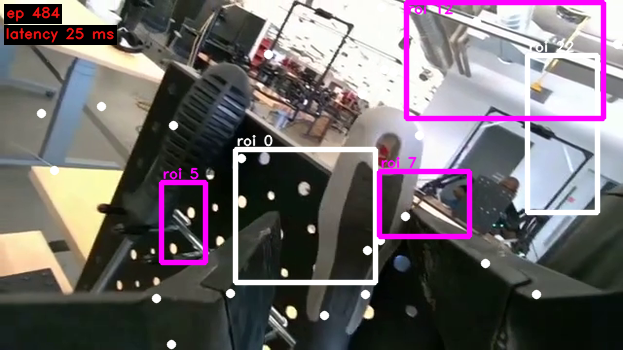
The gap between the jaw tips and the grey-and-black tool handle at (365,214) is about 2 centimeters.
